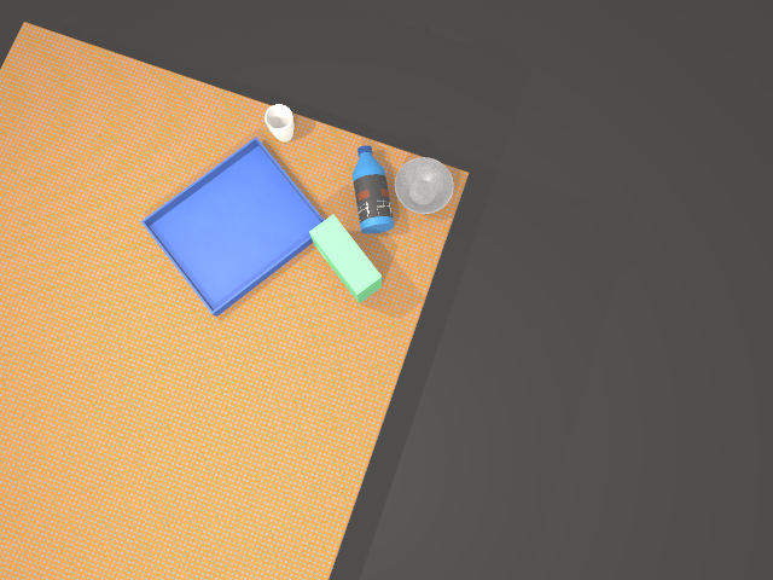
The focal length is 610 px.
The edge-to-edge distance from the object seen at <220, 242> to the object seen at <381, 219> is 0.061 m.
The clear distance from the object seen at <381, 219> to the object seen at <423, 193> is 0.014 m.
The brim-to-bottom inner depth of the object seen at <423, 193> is 0.041 m.
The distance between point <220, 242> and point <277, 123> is 0.269 m.
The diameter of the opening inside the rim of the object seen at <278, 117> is 0.048 m.
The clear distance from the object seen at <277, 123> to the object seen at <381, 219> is 0.134 m.
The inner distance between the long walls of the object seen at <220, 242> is 0.227 m.
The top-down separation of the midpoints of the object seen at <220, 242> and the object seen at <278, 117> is 0.219 m.
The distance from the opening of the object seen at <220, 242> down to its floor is 0.031 m.
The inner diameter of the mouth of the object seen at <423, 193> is 0.113 m.
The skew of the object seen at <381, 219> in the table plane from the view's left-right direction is 81 degrees.
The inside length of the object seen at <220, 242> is 0.274 m.
